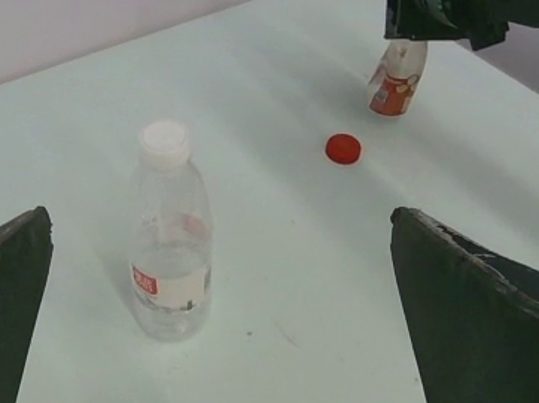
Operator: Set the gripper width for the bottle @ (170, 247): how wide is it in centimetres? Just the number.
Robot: 5.7
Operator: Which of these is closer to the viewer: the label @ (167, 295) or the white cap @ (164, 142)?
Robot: white cap
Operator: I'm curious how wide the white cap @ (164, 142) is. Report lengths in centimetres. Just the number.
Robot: 3.1
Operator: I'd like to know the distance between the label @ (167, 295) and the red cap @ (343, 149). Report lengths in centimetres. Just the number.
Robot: 30.5
